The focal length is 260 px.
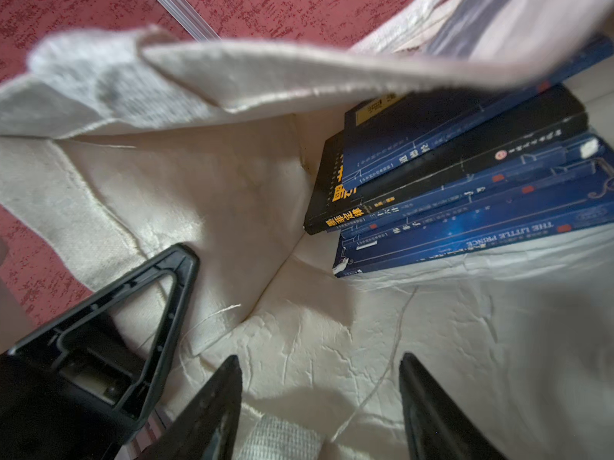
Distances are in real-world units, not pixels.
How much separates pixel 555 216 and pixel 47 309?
697 millimetres

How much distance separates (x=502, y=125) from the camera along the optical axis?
171mm

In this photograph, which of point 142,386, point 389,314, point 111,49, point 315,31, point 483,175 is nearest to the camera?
point 111,49

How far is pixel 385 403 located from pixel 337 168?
8.23 inches

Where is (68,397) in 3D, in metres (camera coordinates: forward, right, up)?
(0.139, -0.123, -0.081)

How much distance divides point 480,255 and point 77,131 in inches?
9.74

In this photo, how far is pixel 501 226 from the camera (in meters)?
0.176

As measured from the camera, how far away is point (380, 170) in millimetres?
226

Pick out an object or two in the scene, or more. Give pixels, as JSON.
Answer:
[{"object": "canvas bag", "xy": [231, 191]}]

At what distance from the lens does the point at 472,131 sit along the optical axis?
18.5 cm

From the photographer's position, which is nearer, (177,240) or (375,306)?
(177,240)

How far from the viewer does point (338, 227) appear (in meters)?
0.258

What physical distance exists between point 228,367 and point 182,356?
0.101 meters

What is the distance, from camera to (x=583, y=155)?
0.149m

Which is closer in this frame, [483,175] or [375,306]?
[483,175]

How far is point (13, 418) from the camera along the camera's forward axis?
0.123 m

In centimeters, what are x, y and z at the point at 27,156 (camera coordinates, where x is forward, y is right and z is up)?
(11.0, -11.5, 2.8)

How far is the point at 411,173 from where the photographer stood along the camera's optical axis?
0.670 ft
